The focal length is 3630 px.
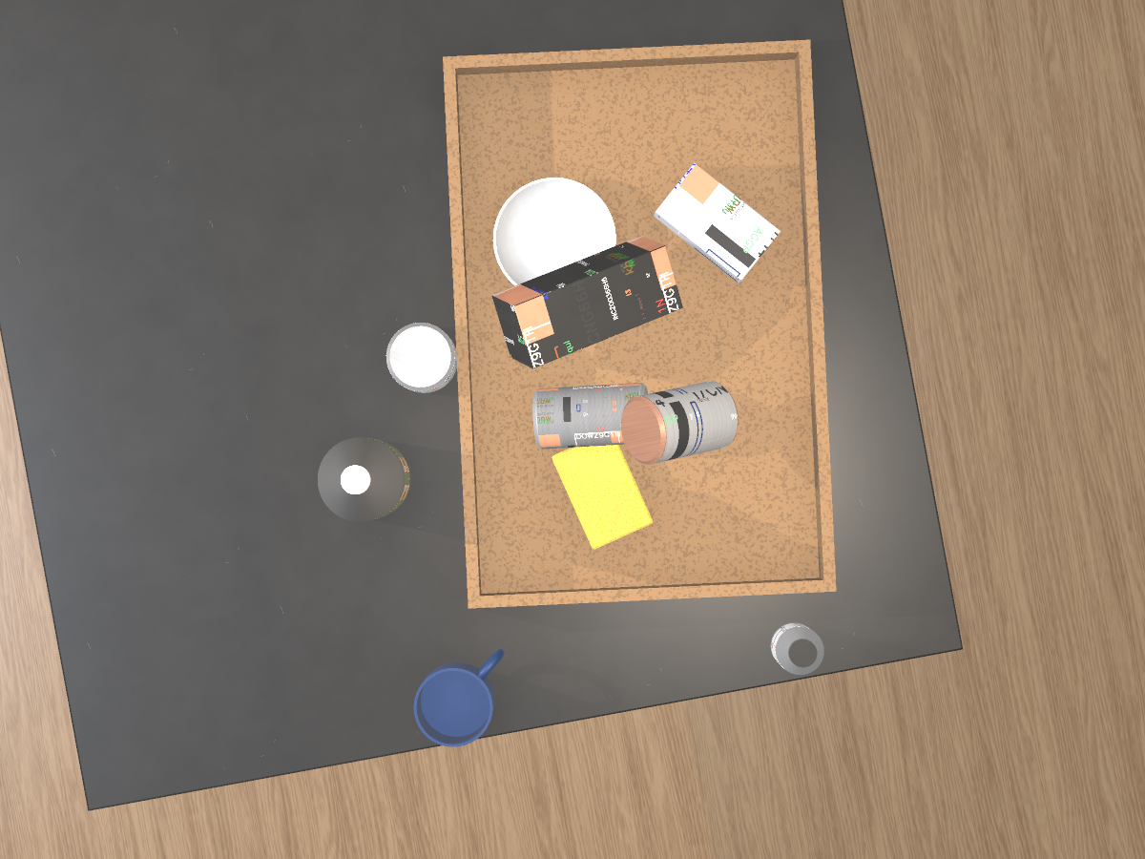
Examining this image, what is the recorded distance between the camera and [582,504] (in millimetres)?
3975

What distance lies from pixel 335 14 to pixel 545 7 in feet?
0.763

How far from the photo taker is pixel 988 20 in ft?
15.929

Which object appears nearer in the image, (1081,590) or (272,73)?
(272,73)

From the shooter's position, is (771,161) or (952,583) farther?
(952,583)

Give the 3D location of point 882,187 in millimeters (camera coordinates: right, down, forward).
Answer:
(414, -324, 4853)

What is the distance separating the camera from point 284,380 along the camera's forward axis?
401.2 centimetres

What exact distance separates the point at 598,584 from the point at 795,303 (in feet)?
1.243

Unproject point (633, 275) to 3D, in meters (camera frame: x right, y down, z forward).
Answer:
(0.065, -0.166, 3.910)

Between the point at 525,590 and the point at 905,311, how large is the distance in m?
1.036

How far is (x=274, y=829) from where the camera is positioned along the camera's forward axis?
4.844m

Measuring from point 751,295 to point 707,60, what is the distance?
263 millimetres

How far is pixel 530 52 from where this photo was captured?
3.940 meters

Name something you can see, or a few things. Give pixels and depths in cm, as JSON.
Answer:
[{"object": "bottle", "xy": [797, 648], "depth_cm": 384.9}, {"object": "box", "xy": [717, 222], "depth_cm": 393.8}]

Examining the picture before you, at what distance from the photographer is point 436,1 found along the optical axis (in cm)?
401.6

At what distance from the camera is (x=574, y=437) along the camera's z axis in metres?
3.929

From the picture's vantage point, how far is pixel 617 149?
4.011m
